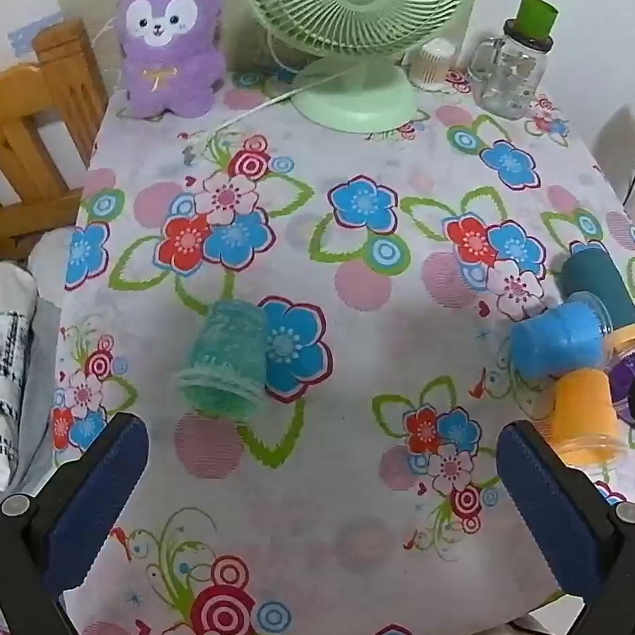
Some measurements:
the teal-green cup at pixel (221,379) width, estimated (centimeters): 5.6
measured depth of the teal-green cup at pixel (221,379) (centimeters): 27.6
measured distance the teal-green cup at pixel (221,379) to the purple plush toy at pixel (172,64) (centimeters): 38.6
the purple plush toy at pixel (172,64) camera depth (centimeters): 43.0
